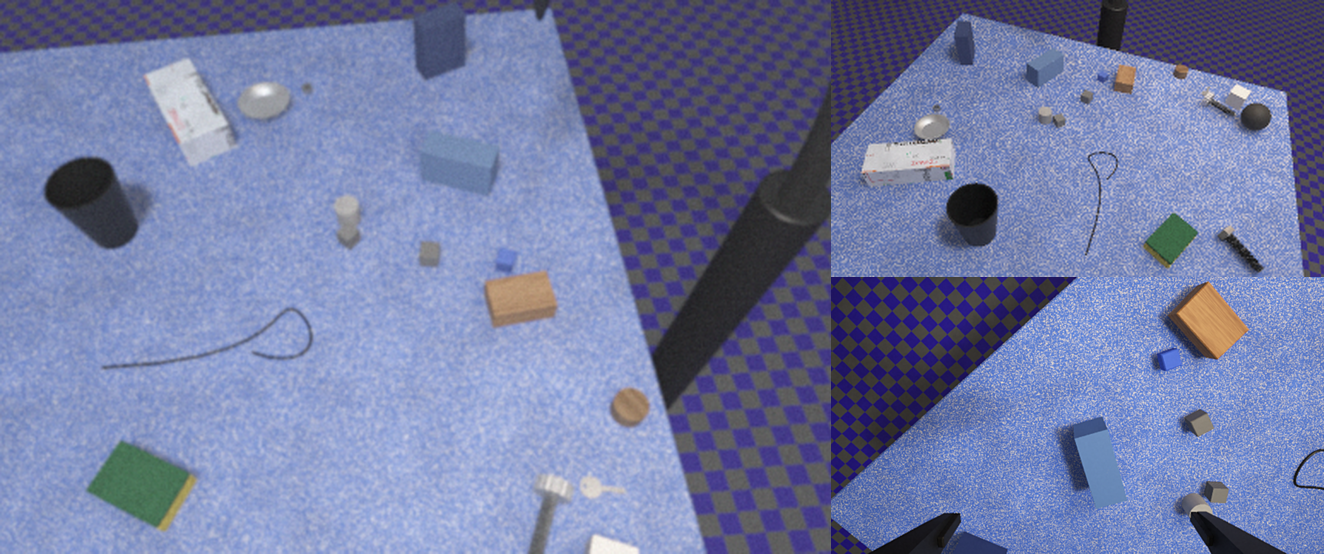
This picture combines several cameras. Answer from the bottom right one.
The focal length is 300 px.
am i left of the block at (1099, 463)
yes
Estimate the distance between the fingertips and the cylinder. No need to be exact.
350 mm
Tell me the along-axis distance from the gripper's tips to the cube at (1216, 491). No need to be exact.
277 mm
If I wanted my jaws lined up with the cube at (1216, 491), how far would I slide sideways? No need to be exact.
right: 192 mm
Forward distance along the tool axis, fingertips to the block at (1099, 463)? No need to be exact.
235 mm
